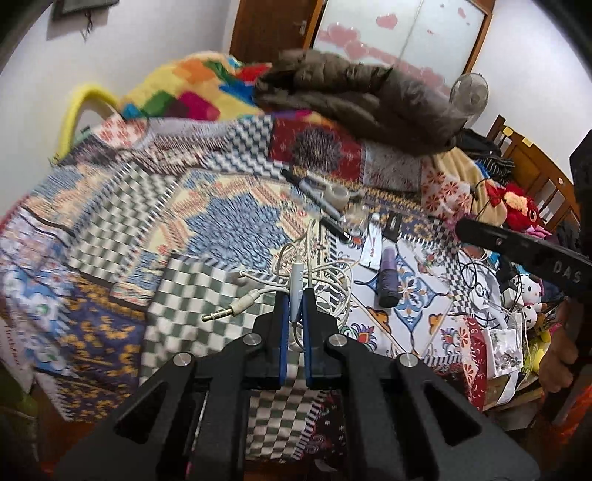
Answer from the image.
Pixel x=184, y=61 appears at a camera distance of 51 cm.
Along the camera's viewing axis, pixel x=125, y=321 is 17 cm out.
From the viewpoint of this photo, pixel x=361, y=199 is 38 cm away.
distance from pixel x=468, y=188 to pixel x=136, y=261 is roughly 63 cm
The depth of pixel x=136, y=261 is 22 cm.
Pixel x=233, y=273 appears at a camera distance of 24 cm.
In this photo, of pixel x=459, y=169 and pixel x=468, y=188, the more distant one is pixel x=459, y=169.
